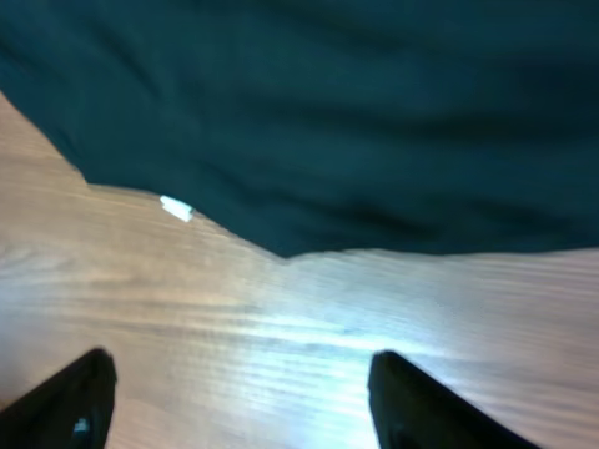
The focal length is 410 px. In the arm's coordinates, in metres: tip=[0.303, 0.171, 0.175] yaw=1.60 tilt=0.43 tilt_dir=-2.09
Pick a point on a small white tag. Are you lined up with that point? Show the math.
Small white tag: pixel (174, 206)
Spot straight below the gripper: (346, 222)
Gap right in the image ~ -0.131 m
Gap up in the image ~ 0.001 m
Image right, in the arm's axes = (cos(yaw), sin(yaw)) = (cos(1.60), sin(1.60)) = (-0.029, 1.000)
Image up, in the arm's axes = (-sin(yaw), cos(yaw)) = (-1.000, -0.029)
Move = gap right * image right + gap up * image up = -0.131 * (-0.029, 1.000) + 0.001 * (-1.000, -0.029) = (0.003, -0.131) m
Target = tip + move = (0.303, 0.171) + (0.003, -0.131) = (0.306, 0.040) m
Length of the move = sqrt(0.003**2 + (-0.131)**2) = 0.131 m
Lined up (within 0.02 m)? 0.131 >= 0.02, so no
